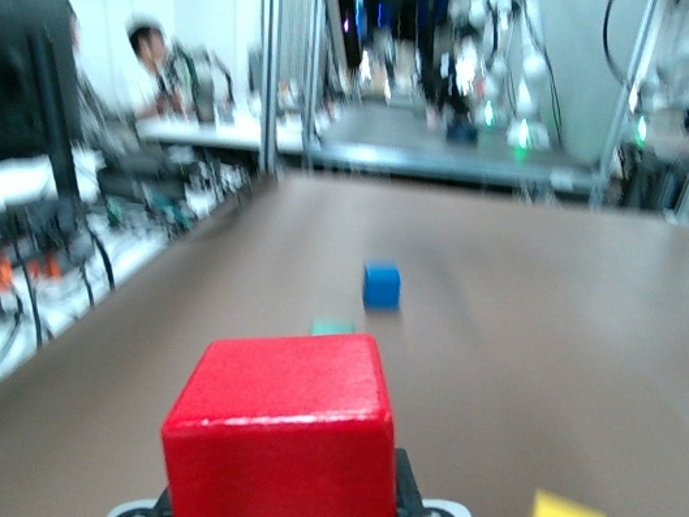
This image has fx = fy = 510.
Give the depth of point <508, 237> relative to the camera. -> 109.5 centimetres
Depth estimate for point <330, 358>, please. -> 13.4 centimetres
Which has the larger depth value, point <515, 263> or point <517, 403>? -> point <515, 263>
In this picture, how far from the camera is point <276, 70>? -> 148.8 centimetres
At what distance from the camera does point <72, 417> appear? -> 45.2 centimetres
